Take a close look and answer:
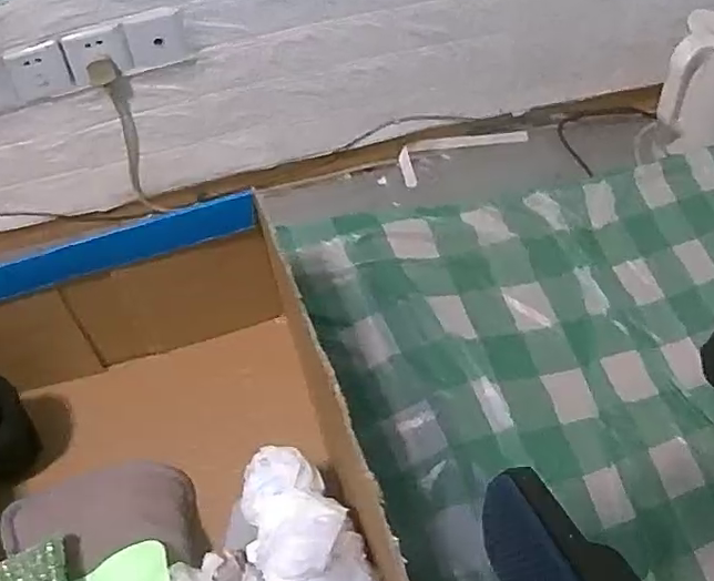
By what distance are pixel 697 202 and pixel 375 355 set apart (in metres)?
0.296

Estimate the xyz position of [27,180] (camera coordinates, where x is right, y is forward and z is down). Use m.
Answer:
(-0.495, 0.935, -0.170)

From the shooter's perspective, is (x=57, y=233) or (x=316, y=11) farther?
(x=57, y=233)

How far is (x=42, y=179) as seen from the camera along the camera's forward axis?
3.095 feet

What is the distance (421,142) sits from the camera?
3.565ft

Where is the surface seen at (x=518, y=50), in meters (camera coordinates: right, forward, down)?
(0.263, 1.003, -0.369)

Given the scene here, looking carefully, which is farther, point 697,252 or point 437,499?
point 697,252

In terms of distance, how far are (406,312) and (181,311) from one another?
0.139 metres

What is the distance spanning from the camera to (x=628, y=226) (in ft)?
1.572

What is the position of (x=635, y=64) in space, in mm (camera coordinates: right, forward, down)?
(501, 1076, -383)

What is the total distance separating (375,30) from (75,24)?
0.413 m

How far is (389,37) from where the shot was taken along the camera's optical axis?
3.058 feet

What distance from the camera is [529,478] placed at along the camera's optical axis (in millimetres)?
110

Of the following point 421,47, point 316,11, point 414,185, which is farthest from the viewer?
point 414,185

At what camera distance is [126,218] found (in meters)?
1.030

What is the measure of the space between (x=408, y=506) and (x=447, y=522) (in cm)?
2.4

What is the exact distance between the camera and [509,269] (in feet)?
1.487

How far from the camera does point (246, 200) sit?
0.360 metres

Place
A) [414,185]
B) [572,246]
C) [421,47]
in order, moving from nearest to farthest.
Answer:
[572,246] → [421,47] → [414,185]

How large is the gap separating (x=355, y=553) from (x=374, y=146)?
2.876ft

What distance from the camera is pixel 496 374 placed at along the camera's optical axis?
1.317ft

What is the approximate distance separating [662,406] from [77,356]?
374 millimetres
